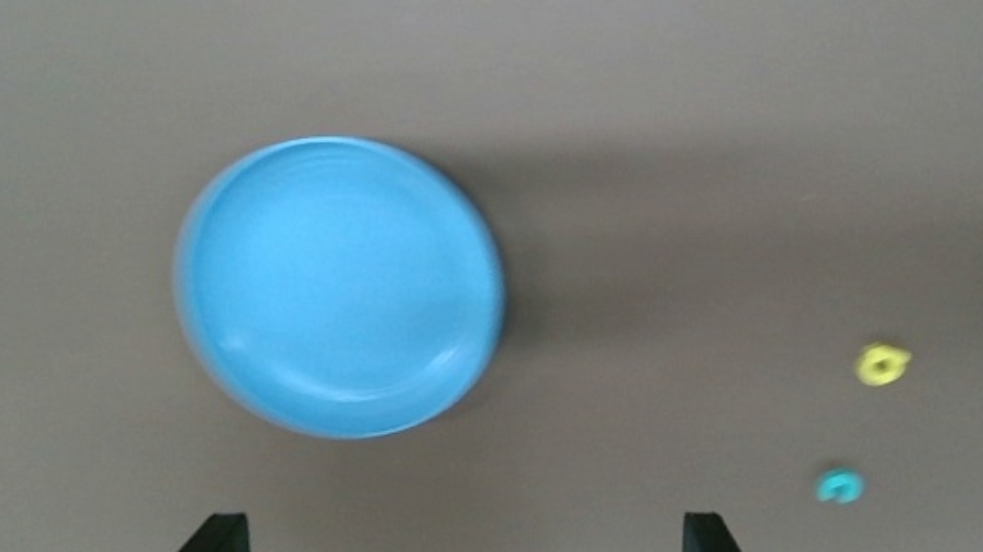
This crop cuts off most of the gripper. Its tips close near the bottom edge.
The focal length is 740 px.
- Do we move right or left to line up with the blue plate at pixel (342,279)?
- left
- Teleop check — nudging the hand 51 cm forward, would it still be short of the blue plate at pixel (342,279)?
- no
